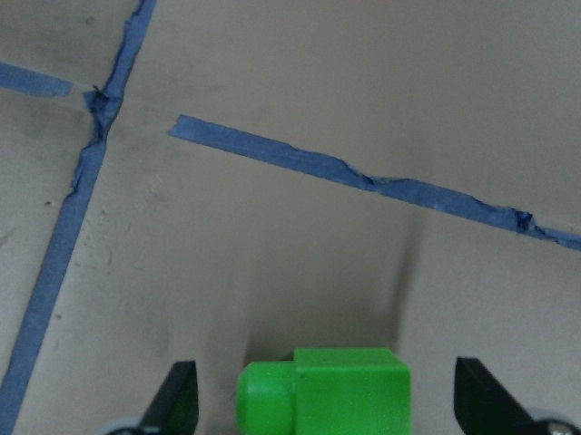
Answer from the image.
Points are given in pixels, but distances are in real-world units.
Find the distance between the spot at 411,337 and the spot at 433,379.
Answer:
About 1.9cm
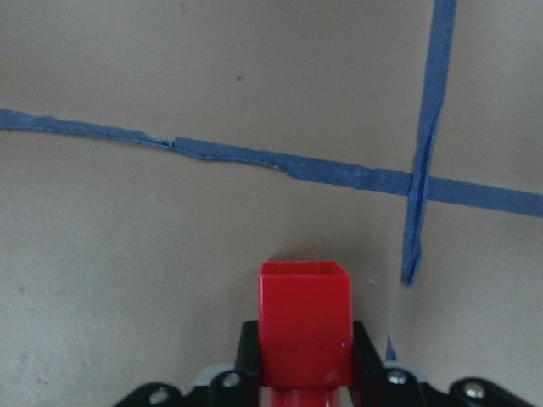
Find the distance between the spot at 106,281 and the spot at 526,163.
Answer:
About 18.9cm
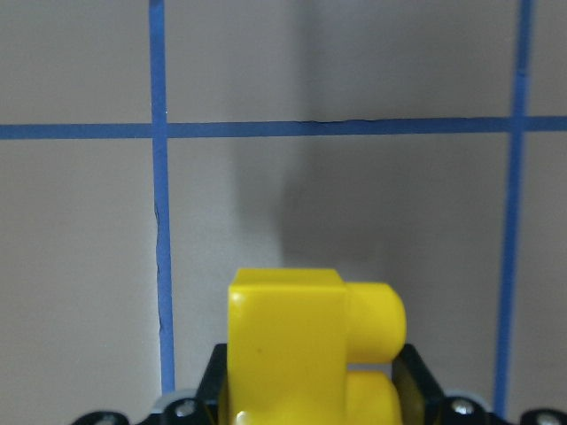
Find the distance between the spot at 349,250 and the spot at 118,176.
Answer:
About 16.5cm
